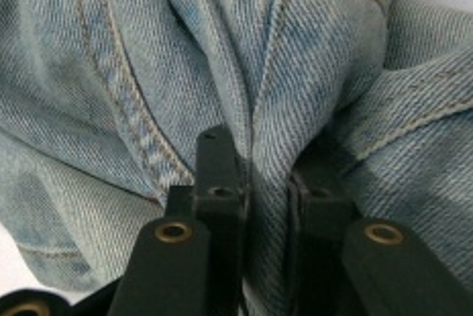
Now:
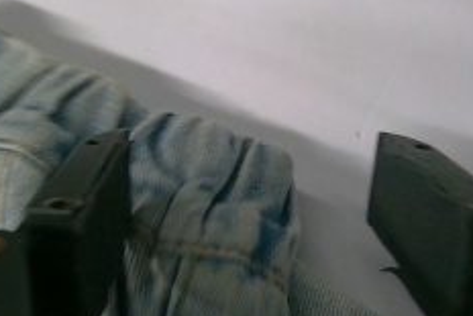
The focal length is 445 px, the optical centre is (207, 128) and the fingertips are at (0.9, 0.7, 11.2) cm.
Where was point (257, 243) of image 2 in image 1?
out of view
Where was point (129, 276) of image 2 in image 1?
out of view
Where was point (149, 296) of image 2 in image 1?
[250, 7]
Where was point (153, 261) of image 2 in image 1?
out of view
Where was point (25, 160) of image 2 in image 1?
out of view
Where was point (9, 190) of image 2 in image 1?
out of view
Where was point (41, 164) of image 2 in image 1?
out of view
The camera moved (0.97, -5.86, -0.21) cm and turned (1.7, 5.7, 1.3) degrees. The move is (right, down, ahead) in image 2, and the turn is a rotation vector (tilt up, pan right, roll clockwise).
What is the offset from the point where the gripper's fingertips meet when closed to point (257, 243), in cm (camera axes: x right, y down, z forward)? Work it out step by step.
In image 1: out of view, so can't triangulate
Depth ≈ 10.3 cm
Right of the camera = (x - centre x) * depth / focal length = (257 - 207) * 10.3 / 445 = 1.2 cm
Down from the camera = (y - centre y) * depth / focal length = (243 - 128) * 10.3 / 445 = 2.7 cm
From the fingertips = (right, down, depth) - fingertips = (1.2, 2.7, 10.3) - (0.9, 0.7, 11.2) = (0.3, 2.0, -0.9) cm
Would the fingertips close on that exact spot? maybe
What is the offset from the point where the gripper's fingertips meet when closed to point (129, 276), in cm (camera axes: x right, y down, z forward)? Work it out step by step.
In image 1: out of view, so can't triangulate
Depth ≈ 9.6 cm
Right of the camera = (x - centre x) * depth / focal length = (129 - 207) * 9.6 / 445 = -1.7 cm
Down from the camera = (y - centre y) * depth / focal length = (276 - 128) * 9.6 / 445 = 3.2 cm
From the fingertips = (right, down, depth) - fingertips = (-1.7, 3.2, 9.6) - (0.9, 0.7, 11.2) = (-2.6, 2.5, -1.6) cm
Would the fingertips close on that exact spot? no
